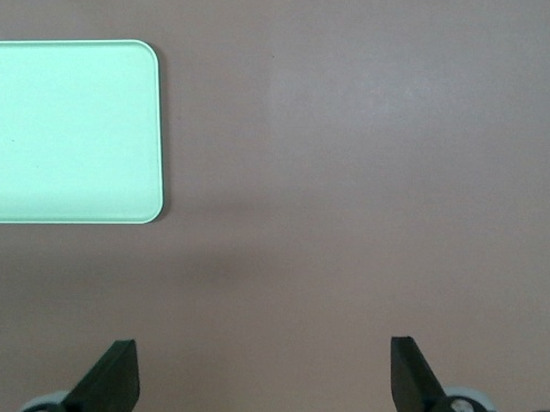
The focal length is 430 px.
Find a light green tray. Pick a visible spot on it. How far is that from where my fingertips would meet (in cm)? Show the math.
Where the fingertips would meet: at (264, 344), depth ~ 16.4 cm
Light green tray: at (47, 125), depth ~ 63.2 cm
Forward = object depth - fingertip depth = 63.2 - 16.4 = 46.8 cm
Right of the fingertips ~ -35.3 cm
Down from the fingertips ~ -15.2 cm
Straight-line distance = sqrt(forward**2 + right**2 + down**2) = sqrt(46.8**2 + (-35.3)**2 + (-15.2)**2) = 60.6 cm
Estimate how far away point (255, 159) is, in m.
0.635
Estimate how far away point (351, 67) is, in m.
0.617
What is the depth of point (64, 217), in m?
0.648
